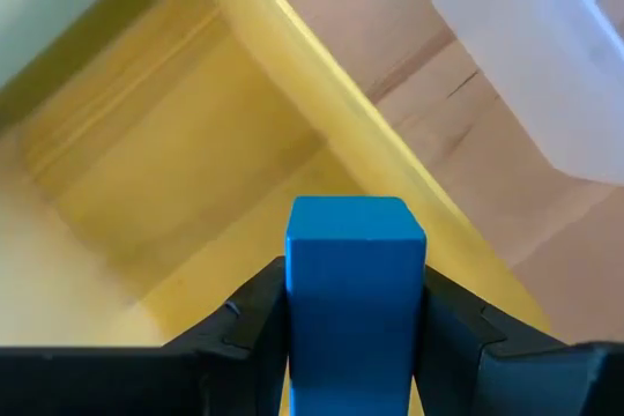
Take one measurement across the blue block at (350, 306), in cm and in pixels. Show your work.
True span ≈ 2.9 cm
Edge pixels: (289, 306), (420, 306)
Span in the image = 420 - 289 = 131 px
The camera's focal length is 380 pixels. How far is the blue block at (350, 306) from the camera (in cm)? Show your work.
Distance from the camera = focal length * true span / span in the image = 380 * 2.9 / 131 = 8.4 cm
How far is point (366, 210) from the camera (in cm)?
9.2
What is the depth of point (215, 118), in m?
0.153
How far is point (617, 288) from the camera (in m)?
0.150
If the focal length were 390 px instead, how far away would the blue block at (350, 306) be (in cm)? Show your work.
Distance from the camera = focal length * true span / span in the image = 390 * 2.9 / 131 = 8.6 cm
